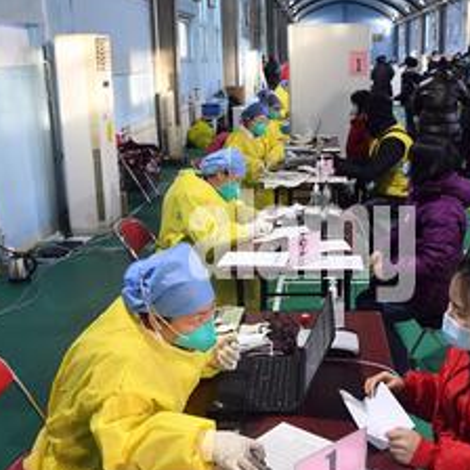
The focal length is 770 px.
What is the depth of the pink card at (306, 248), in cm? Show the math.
Edges: (304, 230), (304, 265)
Physical size ≈ 19.5 cm
Size in pixels = 265 − 230 = 35 px
Depth = focal length × physical size ÷ size in pixels = 770 × 19.5 ÷ 35 = 429.0 cm
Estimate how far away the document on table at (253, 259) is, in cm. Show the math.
Edges: (218, 259), (289, 260)
Physical size ≈ 37.9 cm
Size in pixels = √((289 − 218)² + (260 − 259)²) = 71 px
Depth = focal length × physical size ÷ size in pixels = 770 × 37.9 ÷ 71 = 411.0 cm
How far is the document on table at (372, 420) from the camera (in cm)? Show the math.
Edges: (343, 389), (384, 449)
Physical size ≈ 21.8 cm
Size in pixels = √((384 − 343)² + (449 − 389)²) = 73 px
Depth = focal length × physical size ÷ size in pixels = 770 × 21.8 ÷ 73 = 229.9 cm
